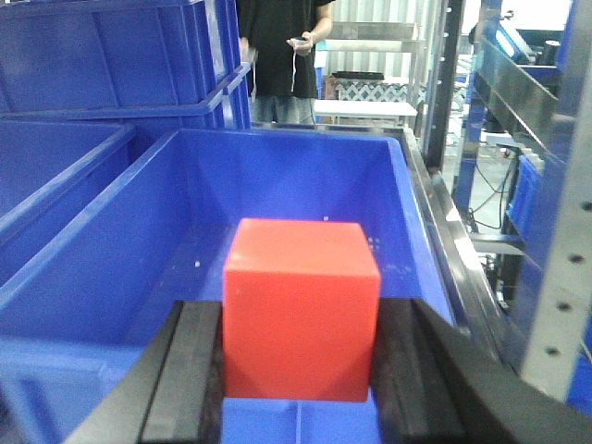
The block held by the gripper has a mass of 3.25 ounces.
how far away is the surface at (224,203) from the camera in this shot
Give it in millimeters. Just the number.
760
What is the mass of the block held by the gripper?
The block has a mass of 3.25 ounces.
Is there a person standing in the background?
Yes, a person in a dark top is partly visible in the background.
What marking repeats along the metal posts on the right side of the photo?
A row of evenly spaced oval holes or slots runs along the metal posts.
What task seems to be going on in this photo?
A gripper seems to be moving a block into or out of a container.
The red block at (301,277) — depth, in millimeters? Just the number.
99
